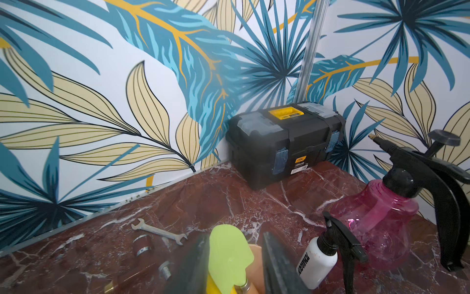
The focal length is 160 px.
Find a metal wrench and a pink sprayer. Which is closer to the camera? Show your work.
Metal wrench: pixel (142, 226), depth ≈ 41.7 cm
Pink sprayer: pixel (376, 212), depth ≈ 32.6 cm
Depths: 32.6 < 41.7
Closer to the camera: pink sprayer
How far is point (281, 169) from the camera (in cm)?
51.0
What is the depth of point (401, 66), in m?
0.486
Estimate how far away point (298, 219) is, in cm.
46.5
